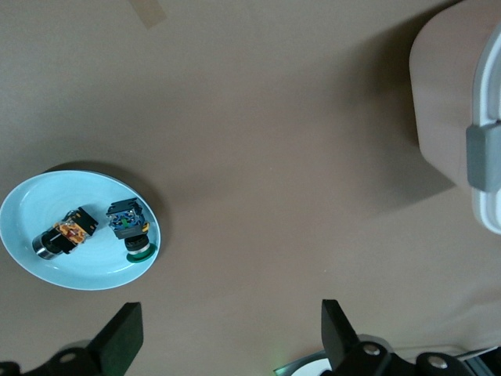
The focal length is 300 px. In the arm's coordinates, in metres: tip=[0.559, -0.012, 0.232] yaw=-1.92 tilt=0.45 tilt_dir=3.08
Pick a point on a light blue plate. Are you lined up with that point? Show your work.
Light blue plate: pixel (39, 203)
Going straight down, the gripper lands at: (216, 147)
Error right in the image: about -0.220 m
Error up in the image: about -0.053 m
Image right, in the arm's axes = (cos(yaw), sin(yaw)) = (cos(-1.92), sin(-1.92)) = (-0.342, -0.940)
Image up, in the arm's axes = (-sin(yaw), cos(yaw)) = (0.940, -0.342)
Move = error right * image right + error up * image up = -0.220 * (-0.342, -0.940) + (-0.053) * (0.940, -0.342) = (0.025, 0.225) m
New position = tip + move = (0.559, -0.012) + (0.025, 0.225) = (0.584, 0.213) m
Distance to move = sqrt(0.025^2 + 0.225^2) = 0.226 m
Lined up (within 0.02 m)? 0.226 >= 0.02, so no
